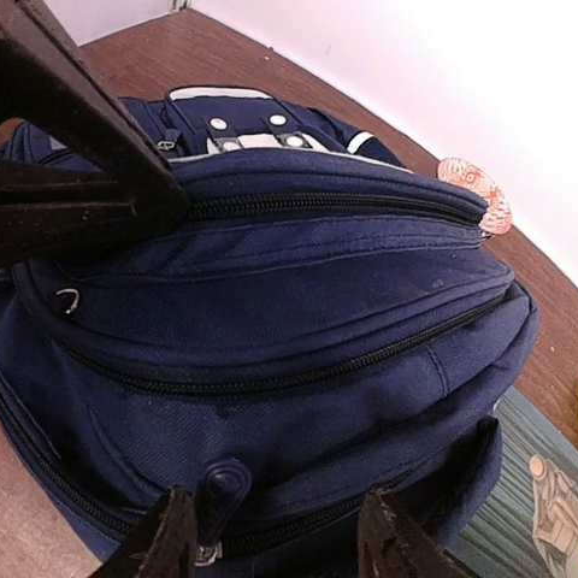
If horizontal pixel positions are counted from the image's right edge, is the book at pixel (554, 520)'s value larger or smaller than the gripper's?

Smaller

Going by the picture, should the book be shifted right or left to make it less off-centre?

Left

